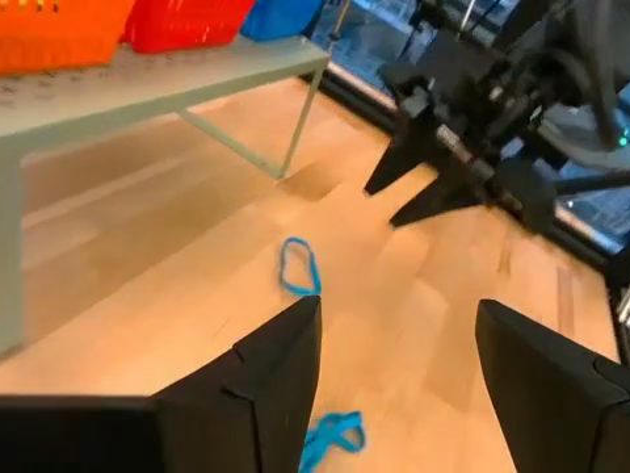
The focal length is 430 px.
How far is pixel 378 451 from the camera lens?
30.2cm

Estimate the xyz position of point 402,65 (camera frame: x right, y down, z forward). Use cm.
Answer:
(7.4, -14.4, 35.3)

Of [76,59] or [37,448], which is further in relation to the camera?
[76,59]

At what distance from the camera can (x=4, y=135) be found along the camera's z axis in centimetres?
17.2

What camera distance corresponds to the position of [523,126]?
298 mm

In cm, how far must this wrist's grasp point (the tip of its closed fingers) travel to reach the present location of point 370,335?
28.5

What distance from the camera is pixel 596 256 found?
2.159 feet

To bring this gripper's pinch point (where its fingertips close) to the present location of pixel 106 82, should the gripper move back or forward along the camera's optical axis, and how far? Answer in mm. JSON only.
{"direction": "forward", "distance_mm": 119}

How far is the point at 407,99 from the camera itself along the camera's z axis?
33.8 cm

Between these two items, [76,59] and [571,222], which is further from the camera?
[571,222]

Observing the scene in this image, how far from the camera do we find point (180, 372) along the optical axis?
293 millimetres

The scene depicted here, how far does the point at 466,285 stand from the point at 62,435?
1.654 ft

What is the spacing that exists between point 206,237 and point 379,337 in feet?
0.597

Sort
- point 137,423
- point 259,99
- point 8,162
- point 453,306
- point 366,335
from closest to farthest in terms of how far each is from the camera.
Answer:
point 137,423 < point 8,162 < point 366,335 < point 453,306 < point 259,99

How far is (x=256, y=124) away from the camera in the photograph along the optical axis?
576mm

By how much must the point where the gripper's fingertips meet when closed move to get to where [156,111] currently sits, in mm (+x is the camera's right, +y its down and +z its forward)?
(-107, -89, 134)

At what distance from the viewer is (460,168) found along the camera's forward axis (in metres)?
0.304

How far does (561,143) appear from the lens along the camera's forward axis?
891 mm

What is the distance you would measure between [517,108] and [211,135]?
0.347m

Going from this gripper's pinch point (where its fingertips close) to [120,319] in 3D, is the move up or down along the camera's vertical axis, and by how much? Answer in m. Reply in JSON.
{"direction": "down", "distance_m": 0.037}

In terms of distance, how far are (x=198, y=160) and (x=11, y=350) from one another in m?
0.261

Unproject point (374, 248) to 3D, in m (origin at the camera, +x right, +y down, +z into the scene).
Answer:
(0.069, 0.014, 0.482)

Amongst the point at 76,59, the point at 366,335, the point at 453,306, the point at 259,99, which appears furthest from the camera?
the point at 259,99

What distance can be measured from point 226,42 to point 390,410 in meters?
0.309

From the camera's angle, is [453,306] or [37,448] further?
[453,306]

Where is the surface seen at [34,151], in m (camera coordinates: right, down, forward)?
(-0.114, -0.035, 0.185)

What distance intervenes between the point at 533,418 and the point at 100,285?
30.9 cm
